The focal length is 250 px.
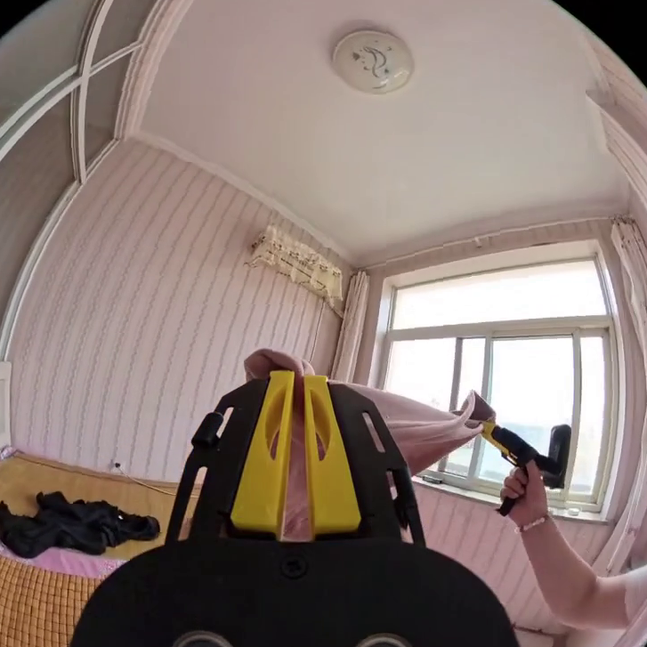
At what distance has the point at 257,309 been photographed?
85.89 inches

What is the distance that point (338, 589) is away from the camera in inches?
1.27

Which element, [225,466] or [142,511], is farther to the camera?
[142,511]

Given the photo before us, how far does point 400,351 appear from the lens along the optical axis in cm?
252.9

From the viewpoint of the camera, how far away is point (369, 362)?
244.3cm

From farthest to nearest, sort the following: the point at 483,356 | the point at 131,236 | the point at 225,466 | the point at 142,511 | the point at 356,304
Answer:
the point at 356,304, the point at 483,356, the point at 131,236, the point at 142,511, the point at 225,466

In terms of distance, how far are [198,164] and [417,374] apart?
111.95 inches

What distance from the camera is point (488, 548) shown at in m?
1.021

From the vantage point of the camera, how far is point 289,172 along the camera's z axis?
2.079 metres

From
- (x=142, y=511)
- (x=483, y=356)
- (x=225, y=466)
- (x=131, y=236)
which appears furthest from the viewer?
(x=483, y=356)

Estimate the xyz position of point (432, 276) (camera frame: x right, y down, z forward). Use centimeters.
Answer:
(118.1, -54.2, 263.1)

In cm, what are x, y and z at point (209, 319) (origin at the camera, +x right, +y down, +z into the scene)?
(-89.4, -5.8, 186.7)

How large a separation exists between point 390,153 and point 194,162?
1683 mm

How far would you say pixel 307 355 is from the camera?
2.429 meters

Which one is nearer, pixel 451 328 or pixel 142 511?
pixel 142 511

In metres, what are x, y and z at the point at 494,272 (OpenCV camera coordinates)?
(1.708, -0.572, 2.219)

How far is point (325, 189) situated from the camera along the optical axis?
2.230 m

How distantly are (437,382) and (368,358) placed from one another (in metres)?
0.706

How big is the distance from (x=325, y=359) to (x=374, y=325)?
628 millimetres

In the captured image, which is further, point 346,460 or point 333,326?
point 333,326

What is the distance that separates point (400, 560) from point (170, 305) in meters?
1.999

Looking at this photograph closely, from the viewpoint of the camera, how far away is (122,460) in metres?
1.213

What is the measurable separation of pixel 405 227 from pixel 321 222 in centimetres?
88.2
